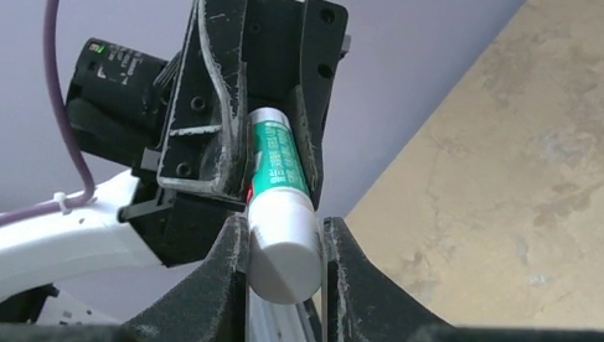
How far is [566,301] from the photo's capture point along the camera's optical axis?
471mm

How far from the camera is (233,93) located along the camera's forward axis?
19.5 cm

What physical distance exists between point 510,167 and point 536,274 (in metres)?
0.139

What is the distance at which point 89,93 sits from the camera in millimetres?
302

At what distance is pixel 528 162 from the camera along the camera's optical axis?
1.917ft

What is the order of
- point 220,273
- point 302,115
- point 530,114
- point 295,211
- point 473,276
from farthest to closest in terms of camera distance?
point 530,114, point 473,276, point 302,115, point 295,211, point 220,273

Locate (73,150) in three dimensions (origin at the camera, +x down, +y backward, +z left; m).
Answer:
(-0.013, -0.330, 0.141)

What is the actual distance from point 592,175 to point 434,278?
197mm

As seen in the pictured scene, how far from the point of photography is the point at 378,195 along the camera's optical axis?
2.558ft

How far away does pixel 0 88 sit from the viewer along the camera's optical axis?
68.2cm

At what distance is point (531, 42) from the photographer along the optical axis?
684 mm

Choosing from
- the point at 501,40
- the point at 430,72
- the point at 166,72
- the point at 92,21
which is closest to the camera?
the point at 166,72

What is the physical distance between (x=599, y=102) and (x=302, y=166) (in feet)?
1.589

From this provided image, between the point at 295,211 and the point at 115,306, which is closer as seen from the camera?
the point at 295,211

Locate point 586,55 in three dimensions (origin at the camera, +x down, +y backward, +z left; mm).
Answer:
(-129, -597, -315)

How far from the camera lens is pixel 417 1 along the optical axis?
75.0 cm

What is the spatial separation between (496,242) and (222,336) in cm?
52.7

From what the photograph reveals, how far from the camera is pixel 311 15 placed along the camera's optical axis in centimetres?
24.6

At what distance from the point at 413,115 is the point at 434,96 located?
43 millimetres

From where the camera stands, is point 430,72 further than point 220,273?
Yes

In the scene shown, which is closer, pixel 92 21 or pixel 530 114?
pixel 530 114

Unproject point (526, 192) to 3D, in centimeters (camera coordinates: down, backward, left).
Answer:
(2.3, -56.8, -23.6)

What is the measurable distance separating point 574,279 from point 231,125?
0.410m
